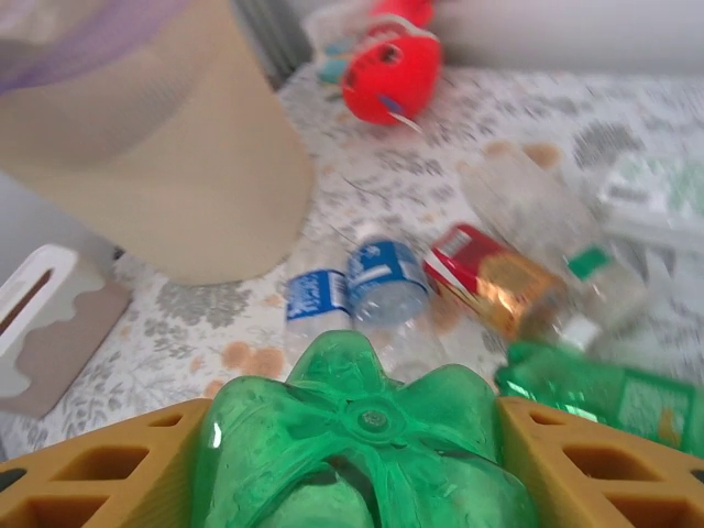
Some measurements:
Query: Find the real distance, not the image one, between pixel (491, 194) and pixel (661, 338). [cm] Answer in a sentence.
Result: distance from pixel (491, 194) to pixel (661, 338) is roughly 15.8 centimetres
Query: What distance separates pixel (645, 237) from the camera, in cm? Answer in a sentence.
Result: In this image, the depth of pixel (645, 237) is roughly 32.5 centimetres.
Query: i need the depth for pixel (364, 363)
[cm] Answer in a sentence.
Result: Pixel (364, 363) sits 8.9 centimetres from the camera.
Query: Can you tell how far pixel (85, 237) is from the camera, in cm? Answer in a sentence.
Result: Pixel (85, 237) appears at a camera distance of 67.6 centimetres.
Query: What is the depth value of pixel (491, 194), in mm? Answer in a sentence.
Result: Along the camera's viewing axis, pixel (491, 194) is 356 millimetres out.
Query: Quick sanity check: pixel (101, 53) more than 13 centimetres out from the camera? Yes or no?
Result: yes
